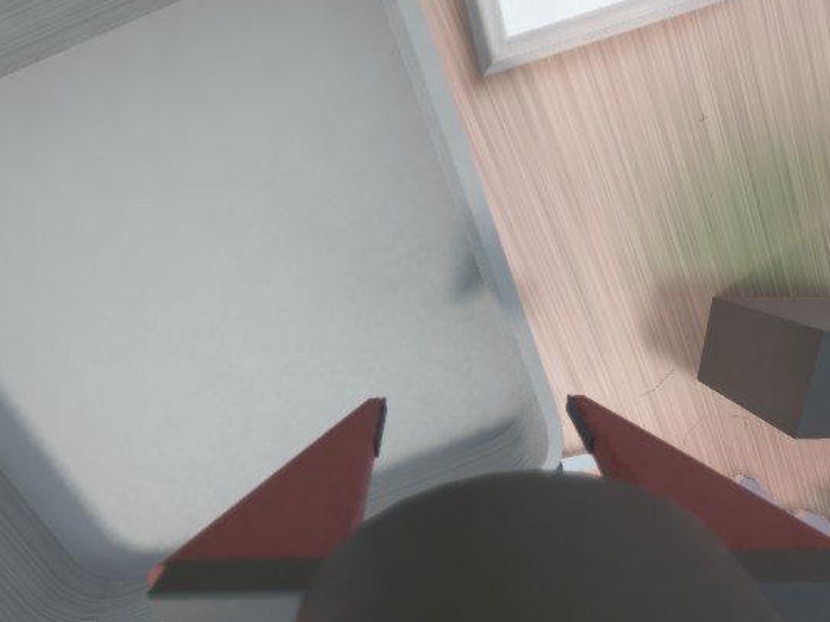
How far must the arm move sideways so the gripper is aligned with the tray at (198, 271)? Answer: 8.1 cm to the left
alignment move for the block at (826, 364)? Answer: 9.0 cm to the right, 0.8 cm up
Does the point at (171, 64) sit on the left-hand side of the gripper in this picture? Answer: Yes
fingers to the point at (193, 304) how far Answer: 9.2 cm
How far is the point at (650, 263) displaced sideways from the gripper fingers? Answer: 6.1 cm to the right
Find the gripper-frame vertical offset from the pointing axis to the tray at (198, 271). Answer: 2.6 cm up
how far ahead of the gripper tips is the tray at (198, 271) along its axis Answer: 3.5 cm
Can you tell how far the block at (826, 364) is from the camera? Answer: 11.3 cm
